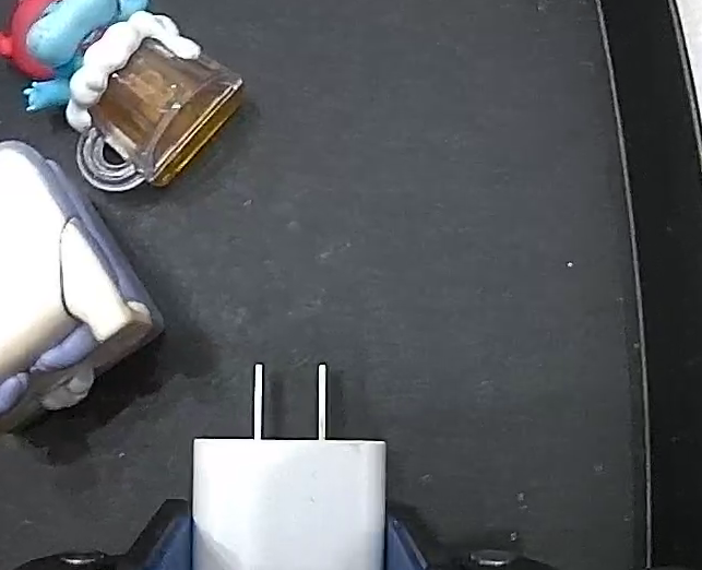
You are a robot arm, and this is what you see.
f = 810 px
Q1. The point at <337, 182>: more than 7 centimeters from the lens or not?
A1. Yes.

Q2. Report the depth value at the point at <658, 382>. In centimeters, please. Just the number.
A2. 15.9

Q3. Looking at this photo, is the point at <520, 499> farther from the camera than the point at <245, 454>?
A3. Yes.

